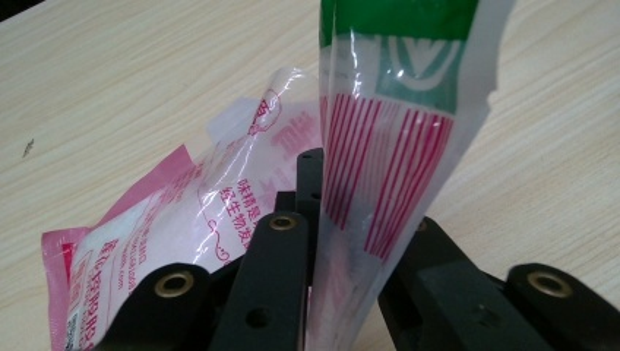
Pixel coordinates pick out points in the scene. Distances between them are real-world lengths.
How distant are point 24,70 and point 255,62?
227 millimetres

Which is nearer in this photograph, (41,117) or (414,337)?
(414,337)

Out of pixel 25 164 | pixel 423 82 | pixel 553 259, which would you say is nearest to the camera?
pixel 423 82

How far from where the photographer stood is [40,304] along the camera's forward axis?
0.561ft

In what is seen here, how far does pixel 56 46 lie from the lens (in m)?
0.292

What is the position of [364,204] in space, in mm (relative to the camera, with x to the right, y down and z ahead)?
(11, 6, 64)

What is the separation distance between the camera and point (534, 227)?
0.137 meters

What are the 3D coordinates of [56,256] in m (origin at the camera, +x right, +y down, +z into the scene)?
(-0.145, 0.046, 0.179)

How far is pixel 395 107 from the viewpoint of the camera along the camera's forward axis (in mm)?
56

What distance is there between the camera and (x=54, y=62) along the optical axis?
28.0 centimetres

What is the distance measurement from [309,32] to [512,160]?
15.4 cm

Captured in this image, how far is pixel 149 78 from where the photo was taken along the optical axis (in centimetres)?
24.0

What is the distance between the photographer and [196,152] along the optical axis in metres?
0.195

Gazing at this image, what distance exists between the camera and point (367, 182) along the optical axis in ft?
0.206

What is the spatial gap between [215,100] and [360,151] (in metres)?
0.174

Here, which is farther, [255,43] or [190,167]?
[255,43]

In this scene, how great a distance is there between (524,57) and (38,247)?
0.999ft
